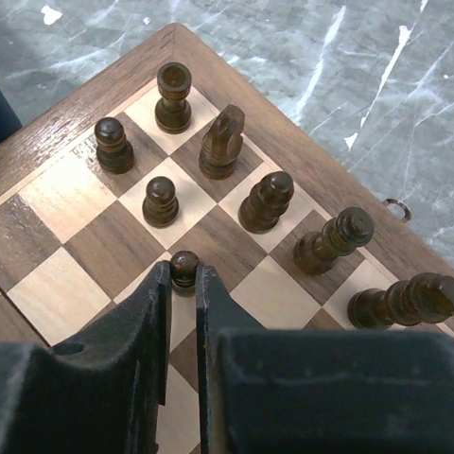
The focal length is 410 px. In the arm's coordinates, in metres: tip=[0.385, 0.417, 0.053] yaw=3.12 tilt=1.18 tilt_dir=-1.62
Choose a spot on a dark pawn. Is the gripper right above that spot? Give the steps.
Dark pawn: at (184, 265)
Spot straight below the gripper: (186, 277)
Gap right in the picture ≈ -0.001 m
Gap up in the picture ≈ 0.005 m
Picture right, in the arm's axes = (cos(yaw), sin(yaw)) = (cos(3.12), sin(3.12)) = (-1.000, 0.022)
Picture up, in the arm's axes = (-sin(yaw), cos(yaw)) = (-0.022, -1.000)
Move = gap right · picture right + gap up · picture up = -0.001 · (-1.000, 0.022) + 0.005 · (-0.022, -1.000) = (0.001, -0.005) m
Target = tip + move = (0.385, 0.417) + (0.001, -0.005) = (0.386, 0.412) m
Length of the move = √(0.001² + (-0.005)²) = 0.005 m
Lined up (within 0.02 m)? 0.005 < 0.02, so yes
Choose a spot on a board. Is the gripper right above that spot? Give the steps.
Board: at (29, 161)
Spot straight below the gripper: (186, 277)
Gap right in the picture ≈ -0.068 m
Gap up in the picture ≈ 0.053 m
Picture right, in the arm's axes = (cos(yaw), sin(yaw)) = (cos(3.12), sin(3.12)) = (-1.000, 0.022)
Picture up, in the arm's axes = (-sin(yaw), cos(yaw)) = (-0.022, -1.000)
Move = gap right · picture right + gap up · picture up = -0.068 · (-1.000, 0.022) + 0.053 · (-0.022, -1.000) = (0.067, -0.054) m
Target = tip + move = (0.385, 0.417) + (0.067, -0.054) = (0.452, 0.363) m
Length of the move = √(0.067² + (-0.054)²) = 0.086 m
Lined up (within 0.02 m)? 0.086 ≥ 0.02, so no
